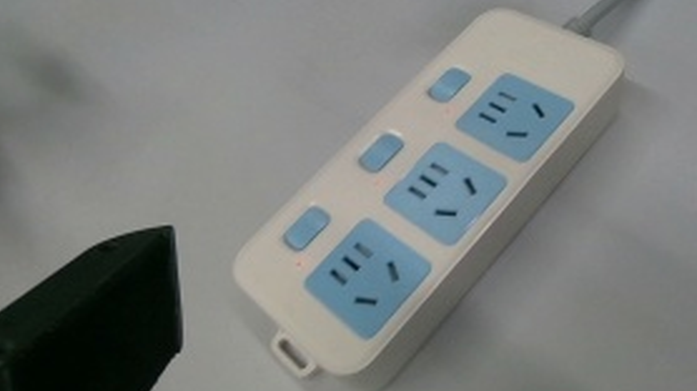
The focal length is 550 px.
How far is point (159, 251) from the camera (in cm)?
8.9
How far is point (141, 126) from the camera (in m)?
0.309
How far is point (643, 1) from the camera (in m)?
0.265
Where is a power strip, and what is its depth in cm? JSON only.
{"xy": [357, 266], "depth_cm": 19.3}
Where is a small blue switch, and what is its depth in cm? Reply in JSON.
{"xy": [314, 221], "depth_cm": 20.7}
